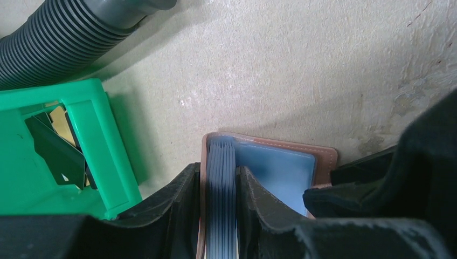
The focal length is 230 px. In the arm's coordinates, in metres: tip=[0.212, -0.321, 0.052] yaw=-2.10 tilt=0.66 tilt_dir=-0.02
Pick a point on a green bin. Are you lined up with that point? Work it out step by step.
Green bin: at (92, 135)
Going straight down, the gripper lands at: (226, 162)
Gap right in the image ≈ -0.109 m
Gap up in the image ≈ 0.010 m
Image right, in the arm's axes = (cos(yaw), sin(yaw)) = (cos(-2.10), sin(-2.10)) = (-0.505, -0.863)
Image up, in the arm's axes = (-sin(yaw), cos(yaw)) = (0.863, -0.505)
Move = gap right · image right + gap up · image up = -0.109 · (-0.505, -0.863) + 0.010 · (0.863, -0.505) = (0.064, 0.089) m
Target = tip + move = (0.212, -0.321) + (0.064, 0.089) = (0.276, -0.232) m
Distance to move = √(0.064² + 0.089²) = 0.110 m
Lined up (within 0.02 m)? 0.110 ≥ 0.02, so no
